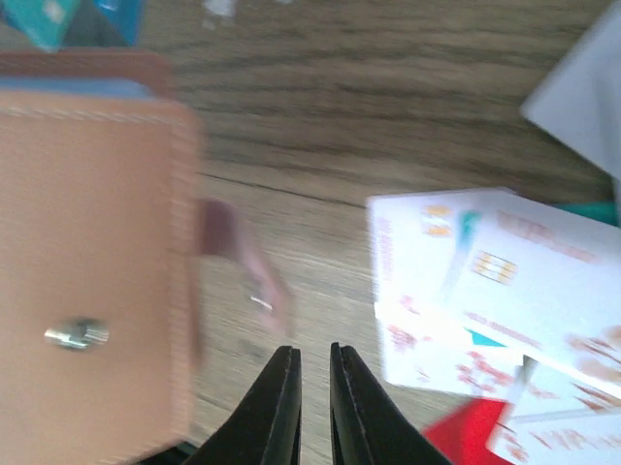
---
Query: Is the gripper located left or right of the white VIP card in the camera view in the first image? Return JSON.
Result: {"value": "left"}
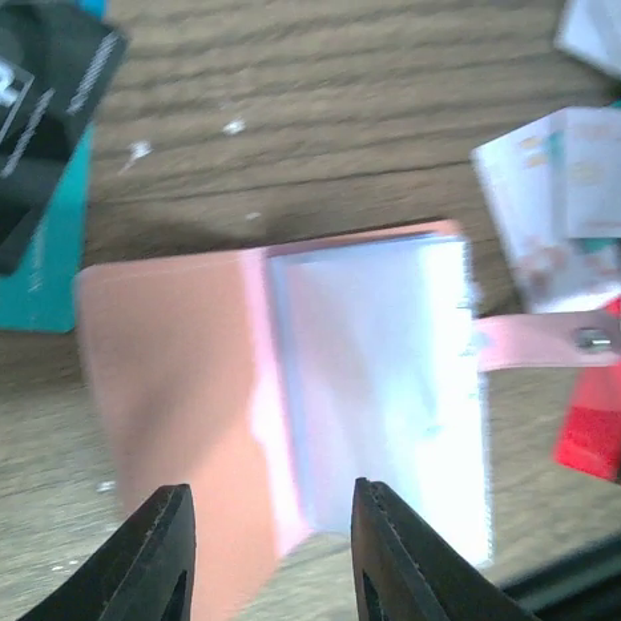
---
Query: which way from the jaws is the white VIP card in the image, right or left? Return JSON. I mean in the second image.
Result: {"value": "right"}
